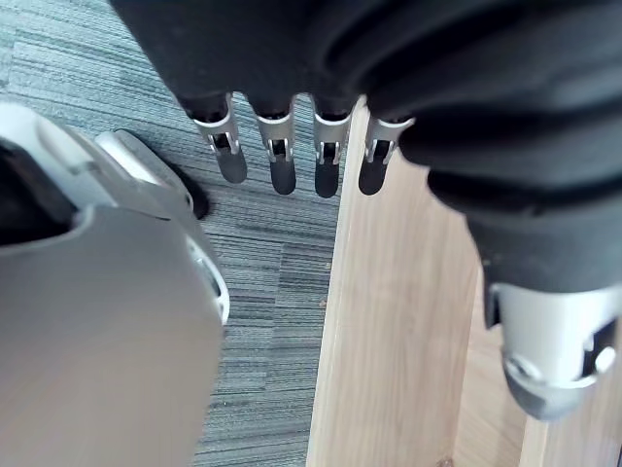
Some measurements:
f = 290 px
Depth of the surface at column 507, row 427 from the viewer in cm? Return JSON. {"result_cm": 60.7}
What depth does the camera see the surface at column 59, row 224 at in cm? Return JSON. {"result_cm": 12.4}
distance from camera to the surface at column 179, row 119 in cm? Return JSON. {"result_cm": 53.0}
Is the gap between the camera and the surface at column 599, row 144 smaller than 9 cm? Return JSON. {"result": true}
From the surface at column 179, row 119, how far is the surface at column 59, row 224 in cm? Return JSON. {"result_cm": 48.0}
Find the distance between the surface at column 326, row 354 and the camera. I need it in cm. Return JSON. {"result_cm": 62.5}
